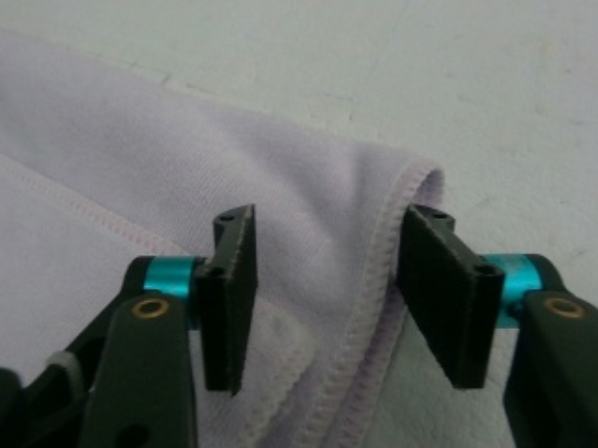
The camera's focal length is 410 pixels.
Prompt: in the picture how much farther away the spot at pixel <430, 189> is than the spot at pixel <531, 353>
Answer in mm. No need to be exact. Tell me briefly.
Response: Roughly 40 millimetres farther from the camera.

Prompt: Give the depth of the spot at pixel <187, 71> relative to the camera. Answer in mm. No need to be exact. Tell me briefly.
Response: 163 millimetres, roughly.

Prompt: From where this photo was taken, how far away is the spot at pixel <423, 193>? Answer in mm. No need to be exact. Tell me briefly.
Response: 104 millimetres or so.

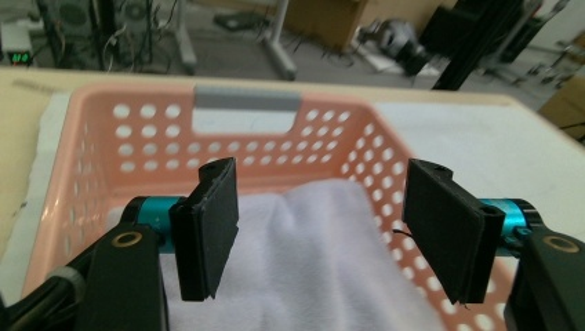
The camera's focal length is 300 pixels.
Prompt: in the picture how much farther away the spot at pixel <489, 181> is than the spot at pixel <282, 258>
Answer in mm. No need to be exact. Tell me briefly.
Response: Roughly 163 millimetres farther from the camera.

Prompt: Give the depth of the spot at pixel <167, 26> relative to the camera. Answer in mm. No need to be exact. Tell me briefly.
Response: 1757 millimetres, roughly.

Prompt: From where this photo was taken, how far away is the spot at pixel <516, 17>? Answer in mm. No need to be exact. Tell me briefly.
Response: 2910 millimetres or so.

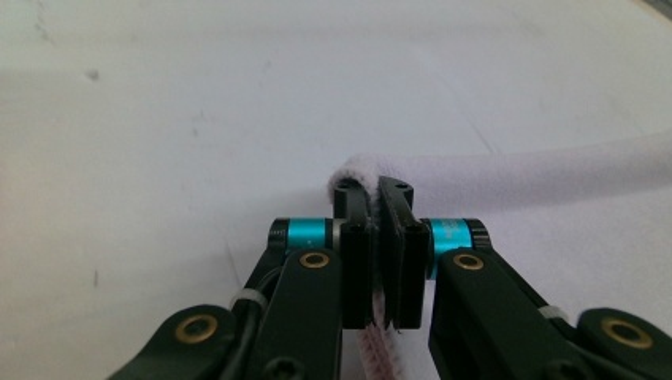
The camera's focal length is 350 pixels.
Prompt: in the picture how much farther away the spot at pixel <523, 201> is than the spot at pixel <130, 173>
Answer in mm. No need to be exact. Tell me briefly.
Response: Roughly 37 millimetres farther from the camera.

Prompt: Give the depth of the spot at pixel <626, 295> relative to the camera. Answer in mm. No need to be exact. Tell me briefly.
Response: 155 millimetres, roughly.

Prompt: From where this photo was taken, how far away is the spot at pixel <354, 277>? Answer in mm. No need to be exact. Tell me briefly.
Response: 82 millimetres or so.

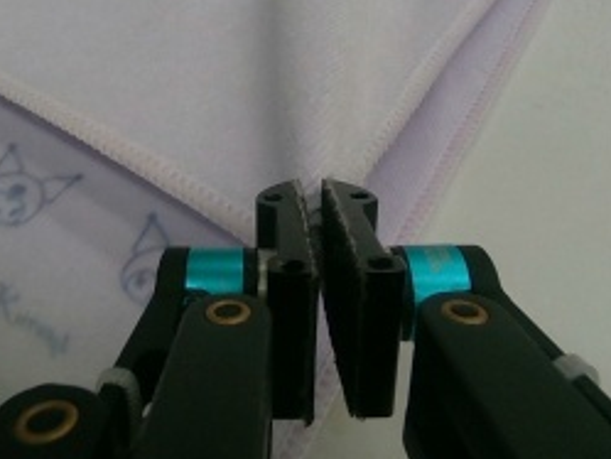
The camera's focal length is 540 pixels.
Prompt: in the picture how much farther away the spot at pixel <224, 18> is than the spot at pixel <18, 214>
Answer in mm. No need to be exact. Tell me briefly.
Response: Roughly 48 millimetres farther from the camera.

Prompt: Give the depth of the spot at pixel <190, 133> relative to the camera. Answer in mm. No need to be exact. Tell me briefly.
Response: 151 millimetres, roughly.

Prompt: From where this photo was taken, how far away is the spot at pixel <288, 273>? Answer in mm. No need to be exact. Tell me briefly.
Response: 78 millimetres or so.

